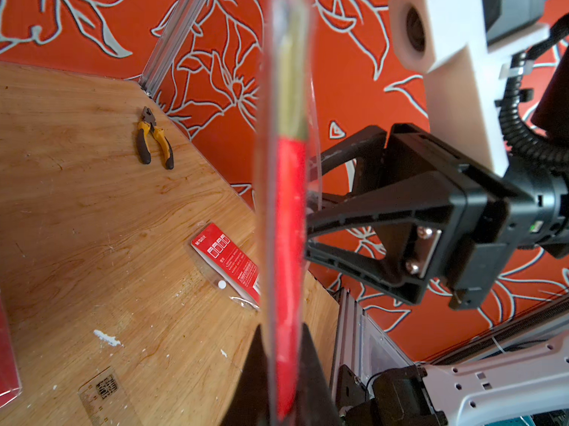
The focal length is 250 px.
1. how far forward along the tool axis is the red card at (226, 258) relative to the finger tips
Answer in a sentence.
The remaining forward travel before the fingers are even with the red card at (226, 258) is 280 millimetres.
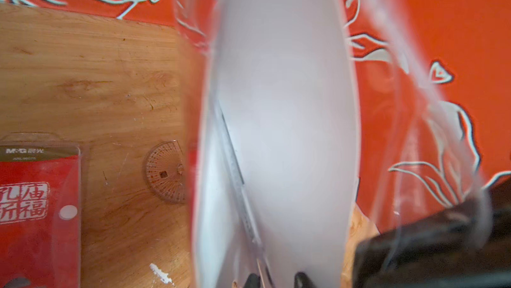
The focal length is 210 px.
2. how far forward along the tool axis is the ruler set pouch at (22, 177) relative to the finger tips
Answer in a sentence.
The remaining forward travel before the fingers are even with the ruler set pouch at (22, 177) is 116 millimetres.
